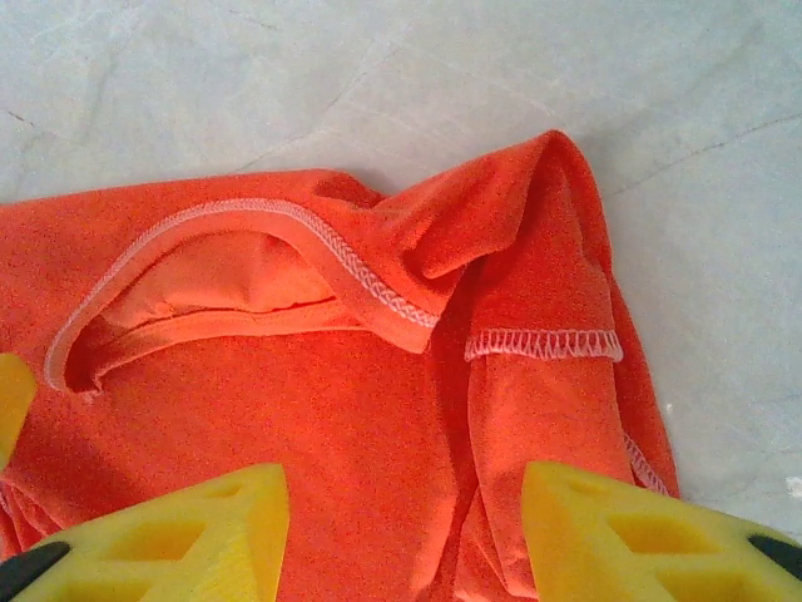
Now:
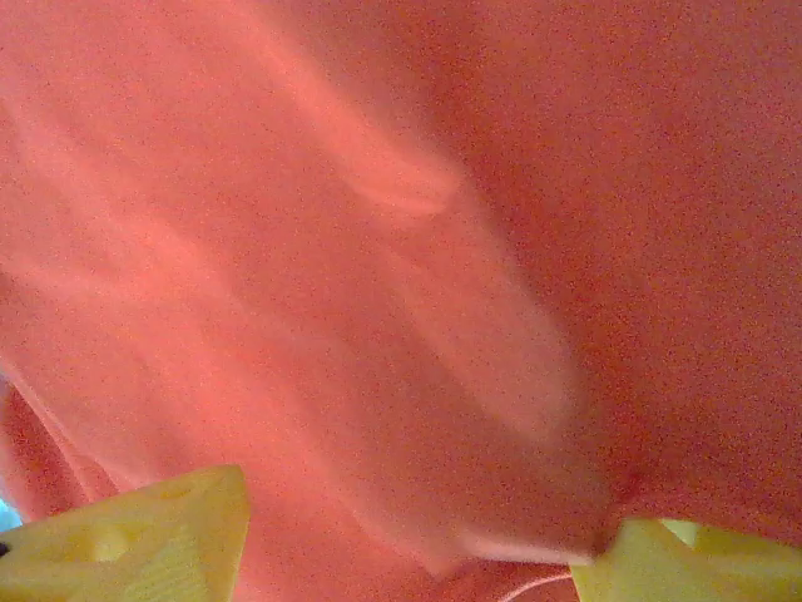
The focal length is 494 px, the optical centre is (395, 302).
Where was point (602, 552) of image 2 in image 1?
on the gripper
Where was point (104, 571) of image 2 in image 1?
on the gripper
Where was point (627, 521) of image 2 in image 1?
on the gripper
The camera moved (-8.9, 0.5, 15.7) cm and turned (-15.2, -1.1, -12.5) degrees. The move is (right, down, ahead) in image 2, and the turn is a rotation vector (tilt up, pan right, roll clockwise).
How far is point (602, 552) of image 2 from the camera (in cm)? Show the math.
In image 1: it moves with the camera, so can't triangulate
Depth by eye ≈ 7.6 cm
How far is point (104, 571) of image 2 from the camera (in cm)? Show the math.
In image 1: it moves with the camera, so can't triangulate
Depth by eye ≈ 5.8 cm
